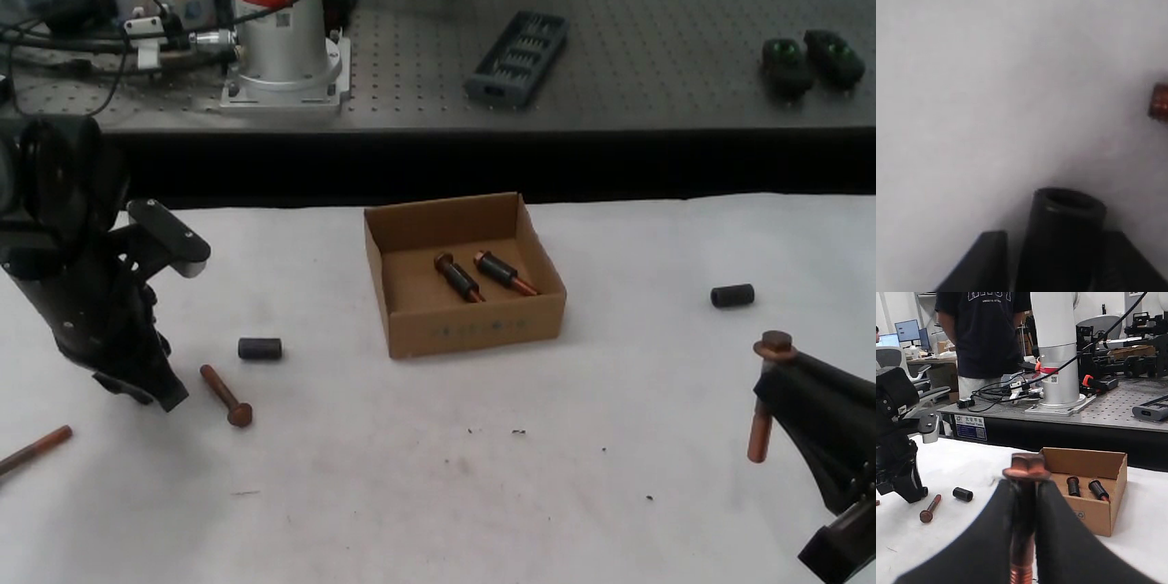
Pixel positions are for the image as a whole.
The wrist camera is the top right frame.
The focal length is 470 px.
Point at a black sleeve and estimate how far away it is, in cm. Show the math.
Position in the image: (1058, 289)
Endpoints: (1019, 260), (1091, 276)
Apparent size = √((1091 − 1019)² + (276 − 260)²) = 74 px
Actual size ≈ 1.7 cm
Depth = focal length × actual size / apparent size = 470 × 1.7 / 74 = 10.8 cm
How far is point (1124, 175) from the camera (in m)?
0.119
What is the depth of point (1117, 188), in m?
0.119
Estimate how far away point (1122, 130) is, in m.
0.117
